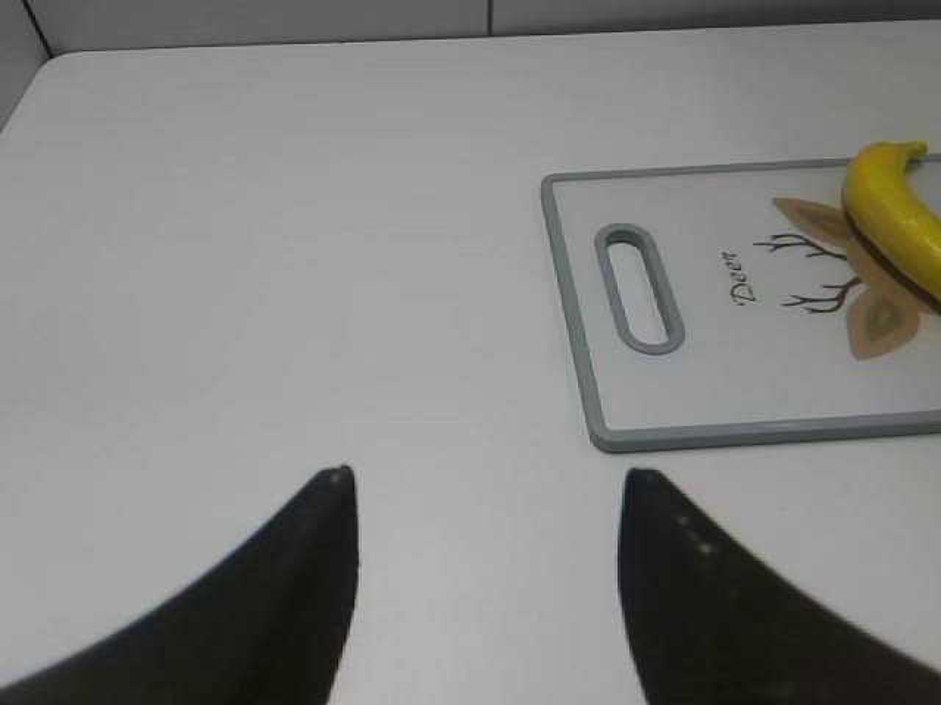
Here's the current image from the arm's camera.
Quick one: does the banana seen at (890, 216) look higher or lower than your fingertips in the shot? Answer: higher
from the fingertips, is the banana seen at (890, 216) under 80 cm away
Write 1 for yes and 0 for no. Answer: 1
